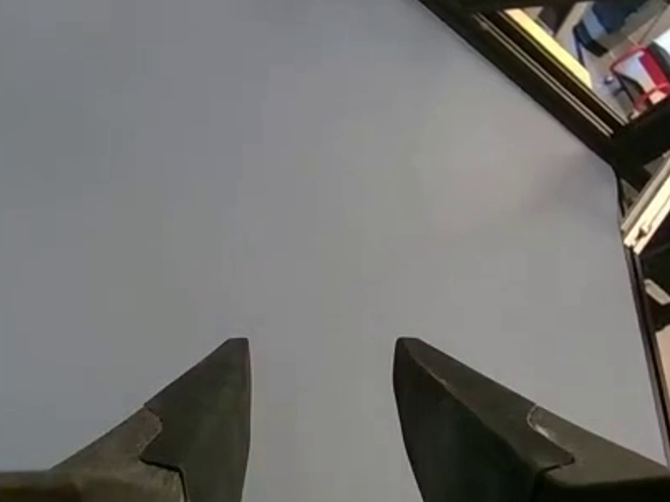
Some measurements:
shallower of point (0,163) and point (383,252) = point (0,163)
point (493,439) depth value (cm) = 6.9
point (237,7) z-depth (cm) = 31.5
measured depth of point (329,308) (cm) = 24.2
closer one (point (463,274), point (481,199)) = point (463,274)
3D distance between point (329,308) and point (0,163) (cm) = 14.4
